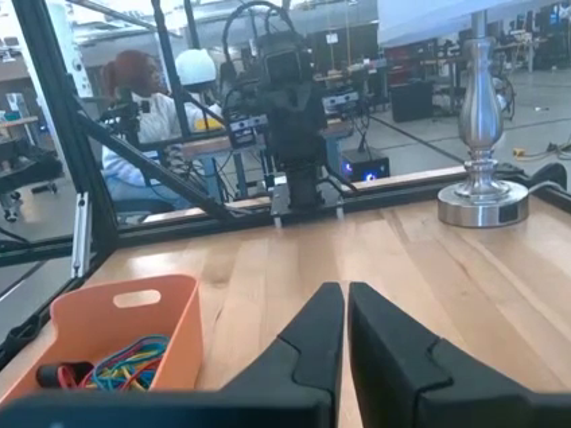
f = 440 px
The small shallow orange plastic bin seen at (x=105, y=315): still ahead of the fingertips after they advance 100mm in the direction they face?

Yes

Which side of the fingers is the small shallow orange plastic bin on, and how far over in millimetres? Tell me briefly.

193mm left, more or less.

